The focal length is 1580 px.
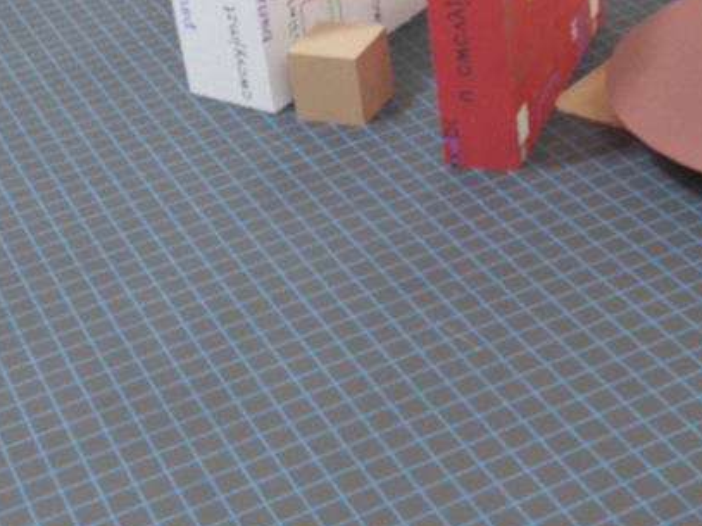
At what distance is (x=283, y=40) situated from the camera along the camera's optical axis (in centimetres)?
75.2

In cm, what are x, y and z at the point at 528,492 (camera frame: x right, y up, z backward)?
(5.8, -7.5, -51.4)

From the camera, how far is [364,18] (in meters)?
0.799

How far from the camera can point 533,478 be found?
51.9 cm

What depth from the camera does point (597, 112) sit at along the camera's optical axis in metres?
0.720

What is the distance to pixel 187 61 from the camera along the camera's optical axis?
779 mm

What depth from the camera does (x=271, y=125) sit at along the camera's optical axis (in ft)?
2.466

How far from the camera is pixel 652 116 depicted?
67.9 centimetres

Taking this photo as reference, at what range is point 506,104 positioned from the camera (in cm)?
66.8

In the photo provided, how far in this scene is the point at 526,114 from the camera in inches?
27.15

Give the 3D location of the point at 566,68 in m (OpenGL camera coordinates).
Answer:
(0.103, 0.093, -0.745)
